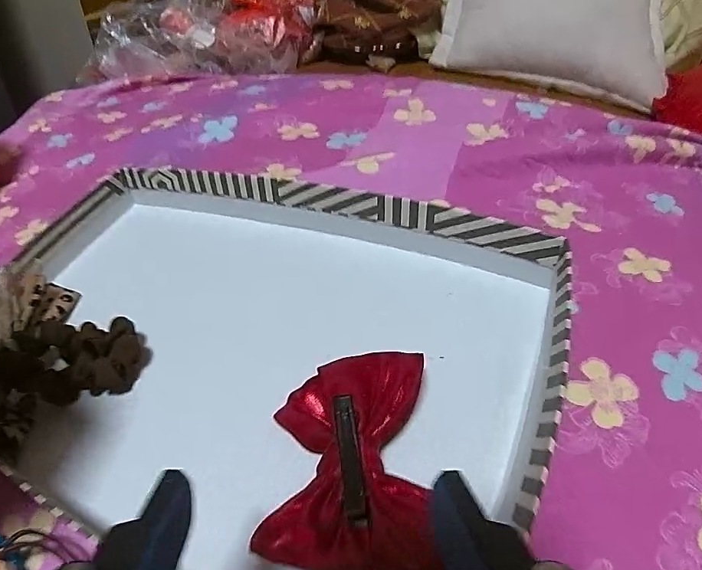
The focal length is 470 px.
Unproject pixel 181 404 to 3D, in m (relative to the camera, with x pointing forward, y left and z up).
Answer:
(0.212, 0.082, -0.057)

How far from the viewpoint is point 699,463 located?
0.173 meters

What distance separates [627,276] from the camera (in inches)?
10.79

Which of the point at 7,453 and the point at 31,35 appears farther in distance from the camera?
the point at 31,35

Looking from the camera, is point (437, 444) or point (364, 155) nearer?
point (437, 444)

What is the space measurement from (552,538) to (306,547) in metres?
0.099

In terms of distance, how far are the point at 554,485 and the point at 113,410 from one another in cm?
21.2

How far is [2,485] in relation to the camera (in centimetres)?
17.8

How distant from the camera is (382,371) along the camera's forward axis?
19.9cm

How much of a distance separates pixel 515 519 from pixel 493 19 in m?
0.790

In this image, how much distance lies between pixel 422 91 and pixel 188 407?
0.465 meters

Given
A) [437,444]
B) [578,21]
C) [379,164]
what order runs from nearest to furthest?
[437,444], [379,164], [578,21]

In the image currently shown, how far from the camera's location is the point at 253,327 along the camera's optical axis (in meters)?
0.249

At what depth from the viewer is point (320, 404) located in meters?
0.195

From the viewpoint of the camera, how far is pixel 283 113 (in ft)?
1.627

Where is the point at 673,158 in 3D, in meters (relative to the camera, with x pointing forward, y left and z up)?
(0.394, -0.331, 0.143)

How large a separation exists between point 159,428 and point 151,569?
14.2 cm

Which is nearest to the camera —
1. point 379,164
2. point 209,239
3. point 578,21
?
point 209,239

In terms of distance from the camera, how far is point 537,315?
246 mm

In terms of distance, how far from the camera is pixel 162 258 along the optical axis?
0.993 feet

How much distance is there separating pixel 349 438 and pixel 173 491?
0.289 feet

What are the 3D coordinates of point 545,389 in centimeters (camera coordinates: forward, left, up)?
(18.9, -8.5, -4.2)

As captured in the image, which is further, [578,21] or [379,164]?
[578,21]
